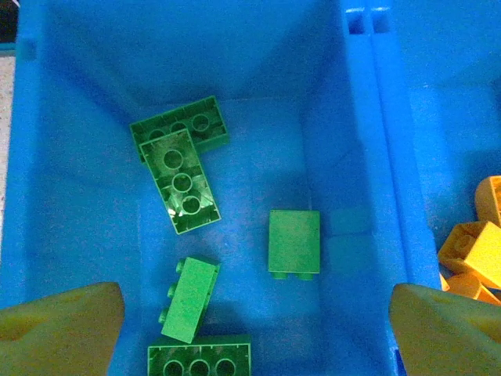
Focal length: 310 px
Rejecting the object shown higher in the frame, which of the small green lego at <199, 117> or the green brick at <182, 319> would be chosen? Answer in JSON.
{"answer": "the green brick"}

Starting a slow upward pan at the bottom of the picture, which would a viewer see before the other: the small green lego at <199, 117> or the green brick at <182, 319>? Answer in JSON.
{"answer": "the green brick"}

